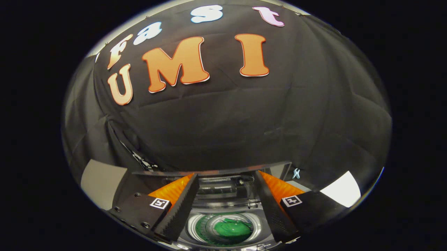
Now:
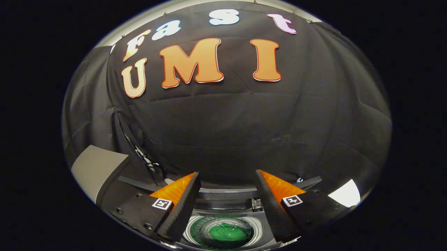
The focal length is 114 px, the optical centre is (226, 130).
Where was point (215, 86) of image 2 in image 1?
[202, 86]
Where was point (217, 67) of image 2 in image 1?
[202, 66]
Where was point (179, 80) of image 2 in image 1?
[165, 83]
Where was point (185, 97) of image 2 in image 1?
[173, 99]
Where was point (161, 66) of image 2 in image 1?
[146, 71]
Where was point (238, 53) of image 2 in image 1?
[223, 50]
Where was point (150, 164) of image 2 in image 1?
[149, 166]
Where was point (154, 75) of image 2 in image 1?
[140, 80]
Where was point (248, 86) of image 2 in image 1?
[236, 83]
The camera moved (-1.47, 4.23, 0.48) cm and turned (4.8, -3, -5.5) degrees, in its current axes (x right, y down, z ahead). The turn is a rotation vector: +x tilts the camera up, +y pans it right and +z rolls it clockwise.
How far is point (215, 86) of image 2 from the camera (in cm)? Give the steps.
In image 1: (202, 86)
Lens distortion: too large to triangulate
Estimated depth ≈ 57.7 cm
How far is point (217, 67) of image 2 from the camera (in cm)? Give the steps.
In image 1: (202, 66)
Lens distortion: too large to triangulate
Estimated depth ≈ 51.7 cm
